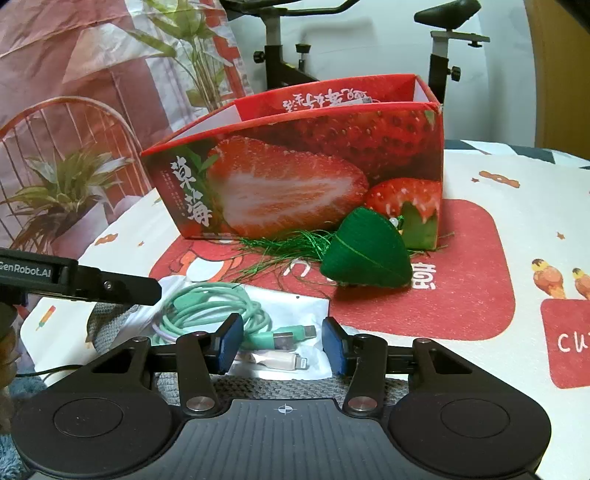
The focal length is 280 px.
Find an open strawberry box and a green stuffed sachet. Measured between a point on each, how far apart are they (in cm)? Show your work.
Open strawberry box: at (295, 174), depth ≈ 22.3 cm
Green stuffed sachet: at (367, 255), depth ≈ 17.8 cm
Gap in the image plane ≈ 8.2 cm
Depth gap = 22.3 − 17.8 = 4.5 cm
Total distance = √(gap in the image plane² + depth gap²) = √(8.2² + 4.5²) = 9.4 cm
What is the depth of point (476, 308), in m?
0.17
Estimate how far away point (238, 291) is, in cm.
18.0
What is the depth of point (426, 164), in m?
0.17
